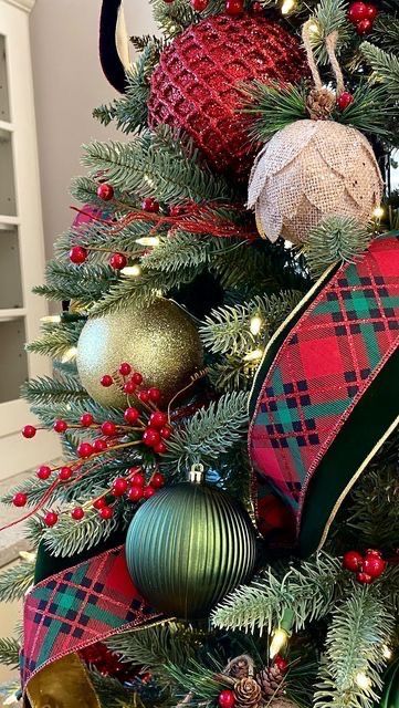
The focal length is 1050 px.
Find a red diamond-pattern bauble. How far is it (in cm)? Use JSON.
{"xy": [219, 81], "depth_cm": 80.8}
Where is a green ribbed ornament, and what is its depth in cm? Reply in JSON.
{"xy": [189, 548], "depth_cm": 73.3}
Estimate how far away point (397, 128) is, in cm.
83.9
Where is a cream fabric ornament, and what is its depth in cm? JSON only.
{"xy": [314, 169], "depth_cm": 72.8}
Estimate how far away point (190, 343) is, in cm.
87.5
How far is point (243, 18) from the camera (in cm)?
84.8
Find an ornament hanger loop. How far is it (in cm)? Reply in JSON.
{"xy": [331, 55], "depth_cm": 76.4}
